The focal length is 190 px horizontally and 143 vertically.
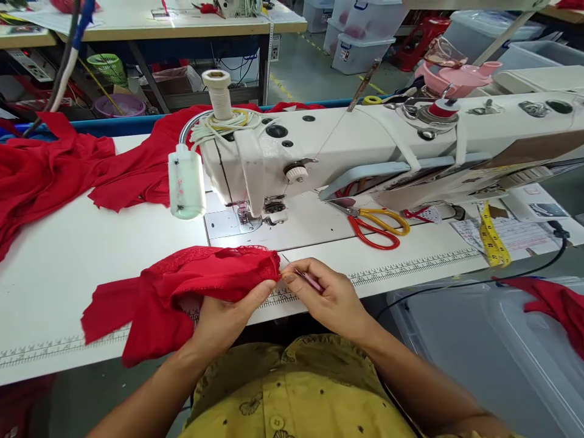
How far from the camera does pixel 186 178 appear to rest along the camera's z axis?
0.483ft

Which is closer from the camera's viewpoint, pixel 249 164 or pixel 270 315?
pixel 249 164

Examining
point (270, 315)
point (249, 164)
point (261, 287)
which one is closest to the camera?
point (249, 164)

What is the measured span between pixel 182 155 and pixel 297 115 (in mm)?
107

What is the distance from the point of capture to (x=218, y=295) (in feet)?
0.662

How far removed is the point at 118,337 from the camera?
0.219m

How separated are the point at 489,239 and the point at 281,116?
1.457ft

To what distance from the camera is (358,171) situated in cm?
16.8

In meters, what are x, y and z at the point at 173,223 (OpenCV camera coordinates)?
(-0.206, 0.011, 0.303)

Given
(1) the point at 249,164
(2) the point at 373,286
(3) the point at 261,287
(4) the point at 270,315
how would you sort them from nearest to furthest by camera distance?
1. (1) the point at 249,164
2. (3) the point at 261,287
3. (4) the point at 270,315
4. (2) the point at 373,286

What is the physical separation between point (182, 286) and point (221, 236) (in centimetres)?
13.5

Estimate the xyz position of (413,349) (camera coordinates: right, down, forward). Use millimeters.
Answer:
(405, 591, 730)

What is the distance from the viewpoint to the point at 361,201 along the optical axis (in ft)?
1.352

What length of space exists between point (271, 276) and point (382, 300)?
0.748 meters

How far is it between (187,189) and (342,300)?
215 mm

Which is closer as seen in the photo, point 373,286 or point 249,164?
point 249,164

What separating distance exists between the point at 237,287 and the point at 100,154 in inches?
17.88

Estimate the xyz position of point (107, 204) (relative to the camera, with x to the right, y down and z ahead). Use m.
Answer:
(-0.312, -0.033, 0.279)

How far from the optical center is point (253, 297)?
21.1 cm

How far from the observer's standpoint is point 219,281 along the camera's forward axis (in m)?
0.195

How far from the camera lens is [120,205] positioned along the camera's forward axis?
28.6 centimetres

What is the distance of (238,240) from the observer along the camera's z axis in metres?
0.316
